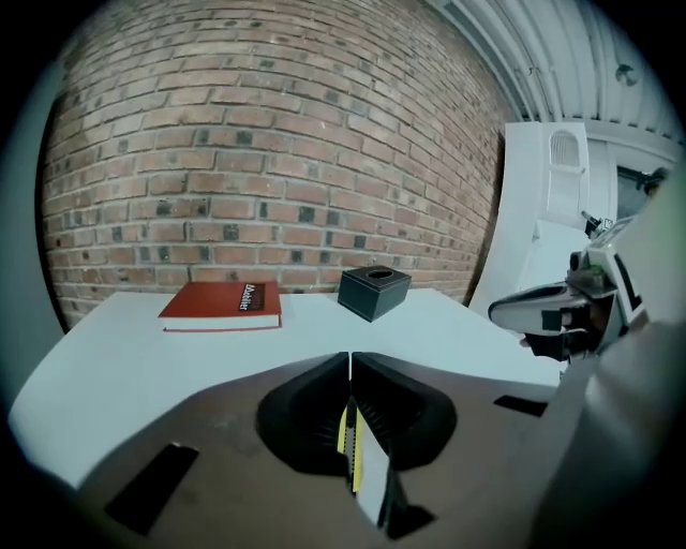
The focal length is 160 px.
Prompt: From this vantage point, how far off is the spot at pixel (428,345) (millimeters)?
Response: Approximately 324 millimetres.

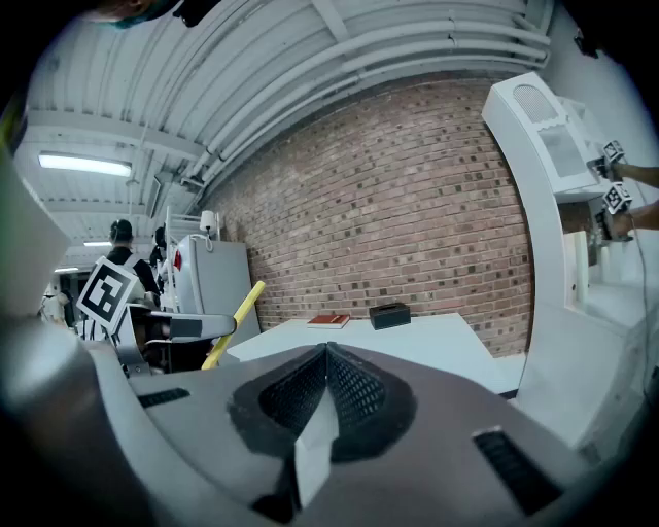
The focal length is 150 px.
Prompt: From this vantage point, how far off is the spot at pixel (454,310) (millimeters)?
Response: Approximately 730 millimetres.

